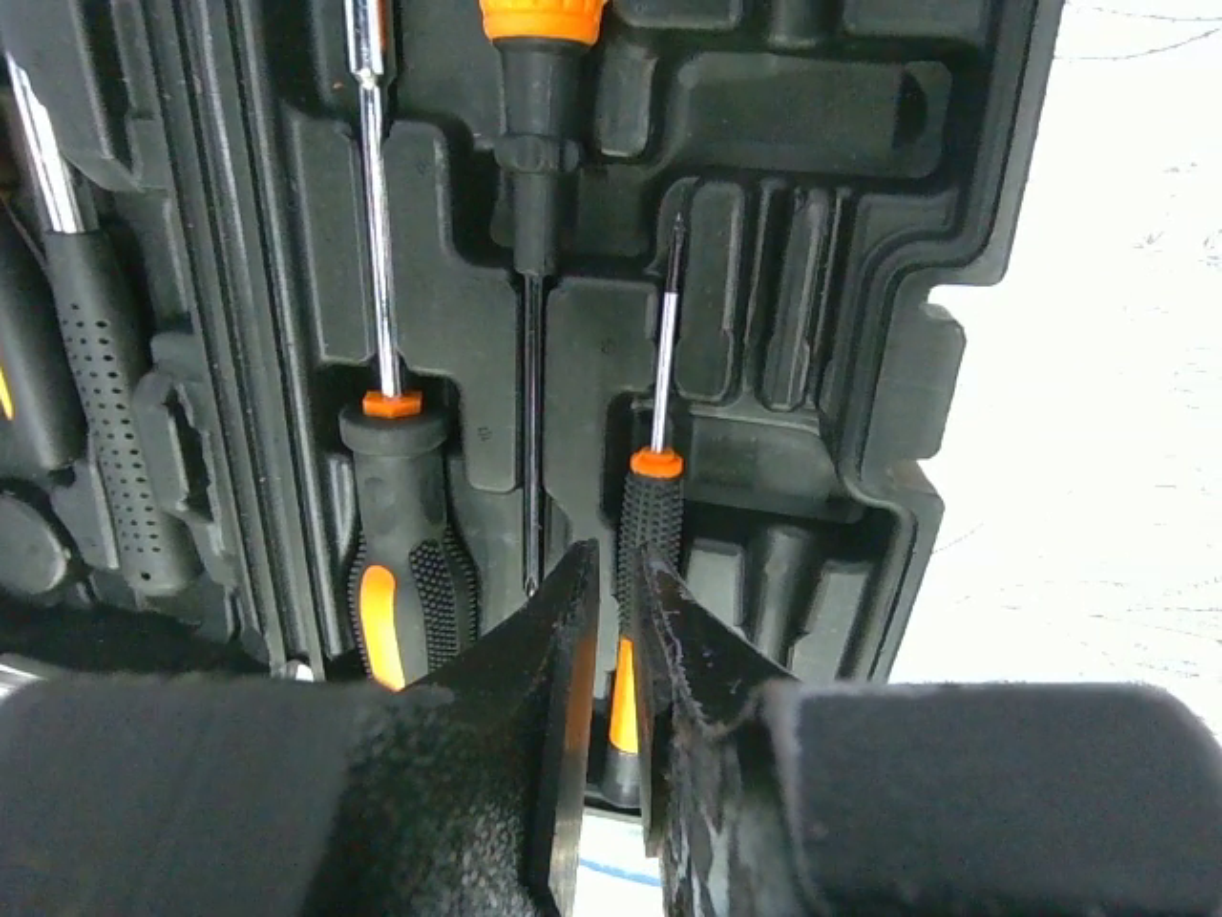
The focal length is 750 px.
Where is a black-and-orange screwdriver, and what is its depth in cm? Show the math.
Pixel: (652, 516)
Opposite edges: (623, 508), (682, 512)
Apparent span = √((682 − 623)² + (512 − 508)²) = 59 px
Real span ≈ 1.3 cm
Depth = focal length × real span / apparent span = 750 × 1.3 / 59 = 16.5 cm
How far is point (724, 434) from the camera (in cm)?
17.3
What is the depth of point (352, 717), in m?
0.033
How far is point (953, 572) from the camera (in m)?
0.185
